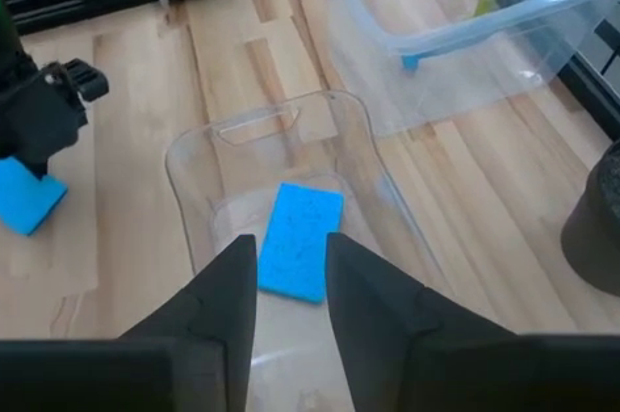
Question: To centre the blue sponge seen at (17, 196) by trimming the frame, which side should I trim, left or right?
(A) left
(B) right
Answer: B

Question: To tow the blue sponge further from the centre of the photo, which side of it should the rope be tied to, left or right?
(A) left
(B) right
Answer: A

